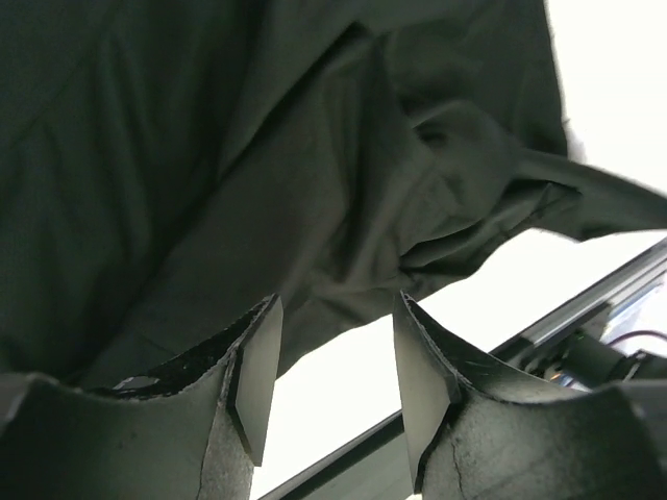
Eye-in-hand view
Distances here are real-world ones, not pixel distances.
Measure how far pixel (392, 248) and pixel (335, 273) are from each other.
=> About 3.6 centimeters
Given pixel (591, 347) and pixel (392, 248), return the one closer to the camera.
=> Pixel (392, 248)
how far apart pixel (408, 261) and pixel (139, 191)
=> About 15.3 centimeters
